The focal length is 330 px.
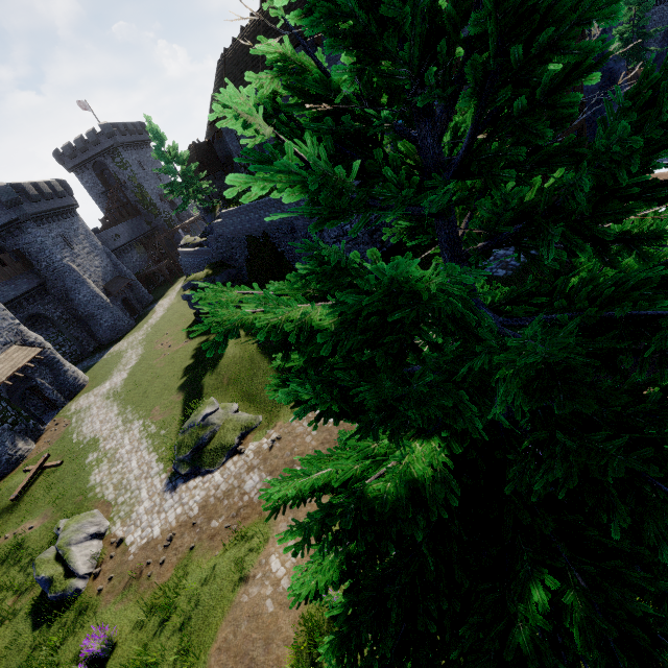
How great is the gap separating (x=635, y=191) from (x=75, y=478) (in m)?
23.9

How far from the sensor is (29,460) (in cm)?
2169

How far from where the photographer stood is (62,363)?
93.9ft

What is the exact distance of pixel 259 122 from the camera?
1494mm

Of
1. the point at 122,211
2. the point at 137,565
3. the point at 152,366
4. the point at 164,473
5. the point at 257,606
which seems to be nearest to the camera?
the point at 257,606

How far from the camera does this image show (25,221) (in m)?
32.7

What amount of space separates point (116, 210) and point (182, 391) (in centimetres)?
4699

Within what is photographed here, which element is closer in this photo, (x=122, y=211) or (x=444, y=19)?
(x=444, y=19)

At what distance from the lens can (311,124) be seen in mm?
2234

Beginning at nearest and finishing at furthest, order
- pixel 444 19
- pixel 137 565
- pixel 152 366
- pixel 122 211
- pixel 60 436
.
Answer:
1. pixel 444 19
2. pixel 137 565
3. pixel 60 436
4. pixel 152 366
5. pixel 122 211

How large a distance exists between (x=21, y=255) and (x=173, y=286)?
16979 mm

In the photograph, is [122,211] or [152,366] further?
[122,211]

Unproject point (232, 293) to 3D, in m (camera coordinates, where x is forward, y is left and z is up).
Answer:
(2.34, 0.71, 0.28)

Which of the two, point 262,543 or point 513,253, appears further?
point 513,253

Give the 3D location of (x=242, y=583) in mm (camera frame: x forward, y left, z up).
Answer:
(9258, 2531, -6929)

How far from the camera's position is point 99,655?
9.31 m

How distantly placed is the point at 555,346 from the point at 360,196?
1.28 m

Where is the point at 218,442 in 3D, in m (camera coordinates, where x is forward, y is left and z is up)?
(15.06, 5.20, -4.87)

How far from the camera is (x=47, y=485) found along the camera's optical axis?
18.5m

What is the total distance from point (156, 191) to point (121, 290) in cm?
2692

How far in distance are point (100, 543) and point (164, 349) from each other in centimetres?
1840

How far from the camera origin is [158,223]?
195 ft

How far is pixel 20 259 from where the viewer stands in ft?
111
